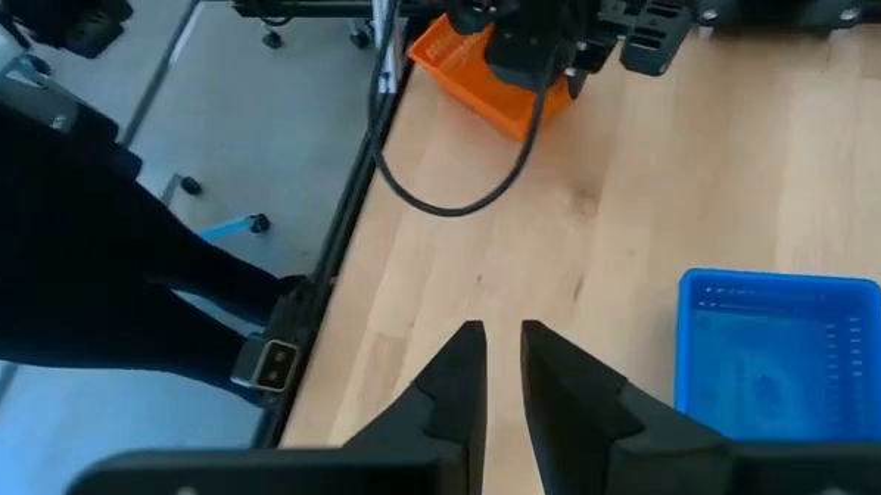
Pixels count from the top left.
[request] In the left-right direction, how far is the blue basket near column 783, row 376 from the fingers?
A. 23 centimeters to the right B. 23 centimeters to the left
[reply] A. 23 centimeters to the right
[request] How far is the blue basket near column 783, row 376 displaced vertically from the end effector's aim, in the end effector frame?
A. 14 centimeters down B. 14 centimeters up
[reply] A. 14 centimeters down
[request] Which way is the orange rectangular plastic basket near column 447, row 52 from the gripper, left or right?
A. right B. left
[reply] B. left
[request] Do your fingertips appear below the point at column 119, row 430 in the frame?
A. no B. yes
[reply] A. no
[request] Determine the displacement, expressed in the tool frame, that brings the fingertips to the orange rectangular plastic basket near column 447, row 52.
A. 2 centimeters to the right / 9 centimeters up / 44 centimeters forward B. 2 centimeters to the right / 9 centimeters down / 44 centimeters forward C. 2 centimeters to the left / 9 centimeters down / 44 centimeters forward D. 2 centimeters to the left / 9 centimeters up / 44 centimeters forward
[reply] D. 2 centimeters to the left / 9 centimeters up / 44 centimeters forward
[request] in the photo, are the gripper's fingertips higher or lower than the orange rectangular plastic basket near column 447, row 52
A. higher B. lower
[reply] B. lower
